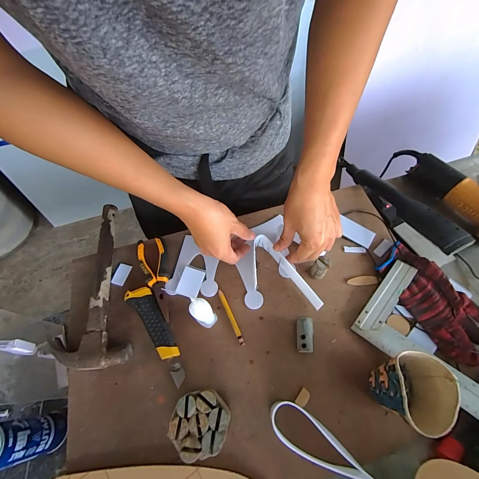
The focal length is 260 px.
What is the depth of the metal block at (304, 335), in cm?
40.0
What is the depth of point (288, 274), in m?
0.406
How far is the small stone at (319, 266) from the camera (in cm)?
43.6
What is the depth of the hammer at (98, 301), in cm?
43.8
